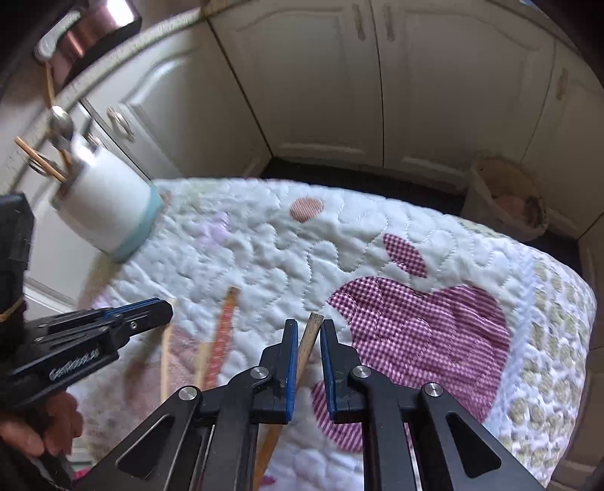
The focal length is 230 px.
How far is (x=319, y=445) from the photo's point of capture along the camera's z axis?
10.8 centimetres

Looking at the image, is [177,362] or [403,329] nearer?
[403,329]

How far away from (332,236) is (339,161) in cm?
76.0

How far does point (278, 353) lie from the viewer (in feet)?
0.31

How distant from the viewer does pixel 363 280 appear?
142 millimetres

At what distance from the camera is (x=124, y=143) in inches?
13.72

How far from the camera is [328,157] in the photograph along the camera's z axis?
0.80 meters

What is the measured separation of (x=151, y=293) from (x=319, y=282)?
6.16 inches

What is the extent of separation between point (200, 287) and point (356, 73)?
0.64m

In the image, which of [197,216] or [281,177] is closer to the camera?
[197,216]

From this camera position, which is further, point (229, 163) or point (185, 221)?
point (229, 163)

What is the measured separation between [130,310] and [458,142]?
786 mm

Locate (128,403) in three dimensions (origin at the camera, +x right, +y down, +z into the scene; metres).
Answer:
(-0.162, 0.125, 0.142)

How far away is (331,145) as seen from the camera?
744 mm

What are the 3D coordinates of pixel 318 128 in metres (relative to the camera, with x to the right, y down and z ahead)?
(0.049, -0.474, 0.689)

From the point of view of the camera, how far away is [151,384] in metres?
0.15

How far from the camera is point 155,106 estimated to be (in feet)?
1.23
